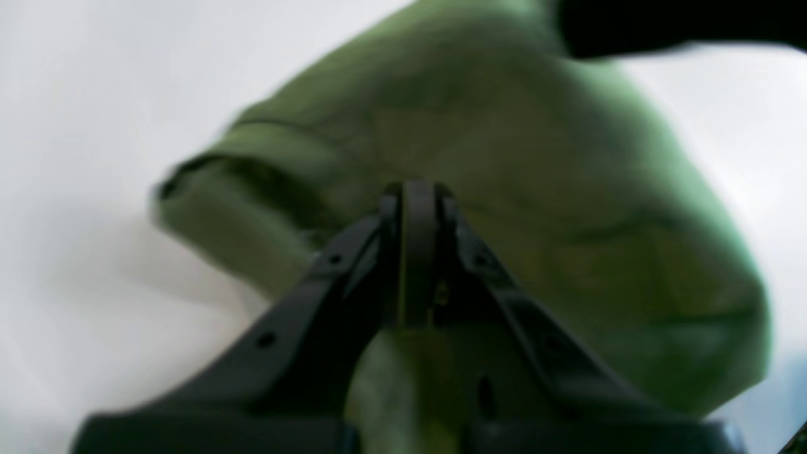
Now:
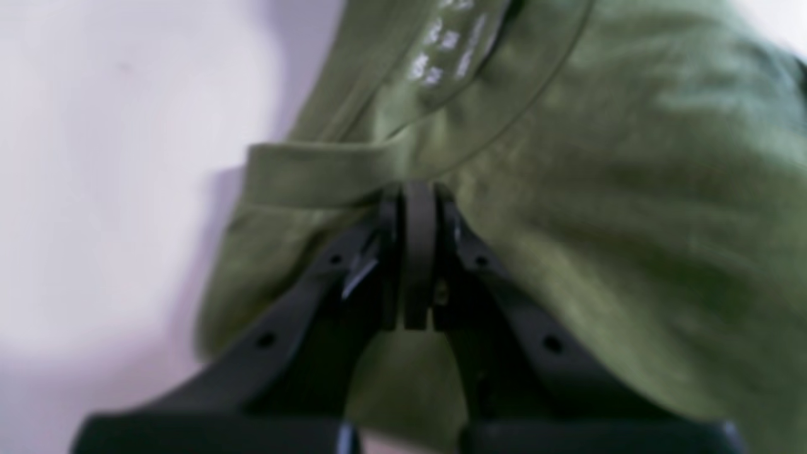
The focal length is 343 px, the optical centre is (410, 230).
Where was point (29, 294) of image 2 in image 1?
[125, 225]
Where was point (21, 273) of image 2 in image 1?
[120, 212]
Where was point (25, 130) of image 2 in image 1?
[122, 125]
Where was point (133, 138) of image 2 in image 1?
[187, 125]
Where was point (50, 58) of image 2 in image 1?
[137, 79]
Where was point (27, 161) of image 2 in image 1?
[124, 143]
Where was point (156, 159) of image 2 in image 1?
[201, 137]
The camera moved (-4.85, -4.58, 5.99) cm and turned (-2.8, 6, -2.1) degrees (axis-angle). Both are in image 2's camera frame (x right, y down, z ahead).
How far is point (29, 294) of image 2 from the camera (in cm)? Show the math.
Same point in image 1: (125, 225)
Lens distortion: too large to triangulate
Estimated depth ≈ 13.3 cm
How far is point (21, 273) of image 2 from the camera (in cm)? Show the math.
Same point in image 1: (120, 212)
Lens distortion: too large to triangulate
Estimated depth ≈ 13.4 cm
